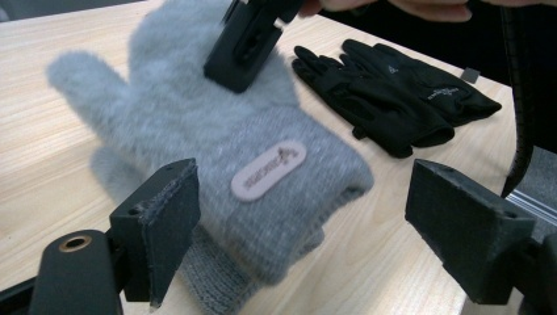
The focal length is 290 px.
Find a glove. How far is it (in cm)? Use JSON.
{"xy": [389, 117], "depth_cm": 29.3}
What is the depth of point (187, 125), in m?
0.14
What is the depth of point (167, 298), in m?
0.16
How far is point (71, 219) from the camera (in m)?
0.19
